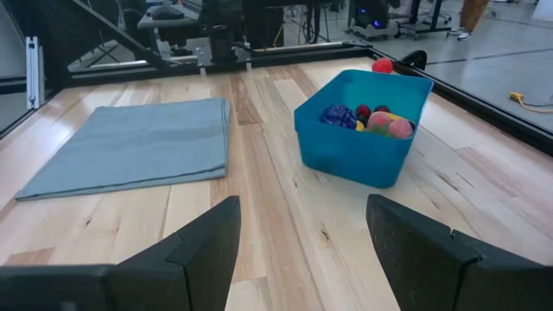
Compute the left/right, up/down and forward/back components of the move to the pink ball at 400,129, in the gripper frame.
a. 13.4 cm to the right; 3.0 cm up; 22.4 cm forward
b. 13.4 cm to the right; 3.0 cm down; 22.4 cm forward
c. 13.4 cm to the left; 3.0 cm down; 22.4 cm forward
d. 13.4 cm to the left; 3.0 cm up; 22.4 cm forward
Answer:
b
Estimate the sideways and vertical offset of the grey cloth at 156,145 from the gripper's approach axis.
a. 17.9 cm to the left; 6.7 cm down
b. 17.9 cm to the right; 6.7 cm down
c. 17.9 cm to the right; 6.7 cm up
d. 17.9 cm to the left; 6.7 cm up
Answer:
a
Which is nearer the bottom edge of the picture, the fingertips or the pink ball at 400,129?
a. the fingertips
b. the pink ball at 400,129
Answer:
a
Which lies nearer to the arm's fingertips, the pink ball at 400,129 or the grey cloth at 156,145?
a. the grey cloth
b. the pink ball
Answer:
b
